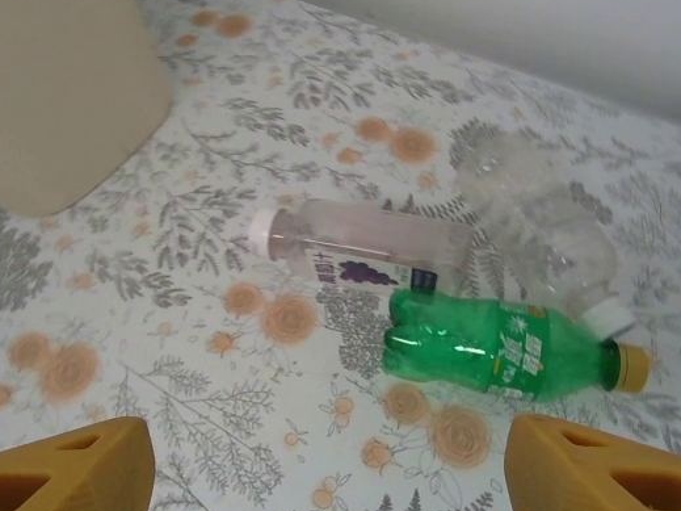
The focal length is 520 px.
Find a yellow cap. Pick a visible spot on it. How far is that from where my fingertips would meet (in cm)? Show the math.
Where the fingertips would meet: pixel (329, 442), depth ~ 9.4 cm
Yellow cap: pixel (635, 363), depth ~ 31.0 cm
Forward = object depth - fingertip depth = 31.0 - 9.4 = 21.6 cm
Right of the fingertips ~ 18.6 cm
Down from the fingertips ~ 3.2 cm
Total distance = sqrt(forward**2 + right**2 + down**2) = sqrt(21.6**2 + 18.6**2 + 3.2**2) = 28.7 cm
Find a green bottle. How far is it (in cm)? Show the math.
Pixel: (487, 346)
Edges: (387, 330), (648, 371)
Apparent size = sqrt((648 - 387)**2 + (371 - 330)**2) = 264 px
Physical size ~ 15.8 cm
Distance from the camera = focal length * physical size / apparent size = 520 * 15.8 / 264 = 31.1 cm
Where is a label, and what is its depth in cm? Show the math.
Pixel: (516, 378)
Edges: (514, 396), (527, 305)
Apparent size = sqrt((527 - 514)**2 + (396 - 305)**2) = 92 px
Physical size ~ 5.6 cm
Distance from the camera = focal length * physical size / apparent size = 520 * 5.6 / 92 = 31.7 cm
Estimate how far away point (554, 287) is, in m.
0.38
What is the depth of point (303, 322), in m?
0.39
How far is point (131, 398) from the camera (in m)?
0.38
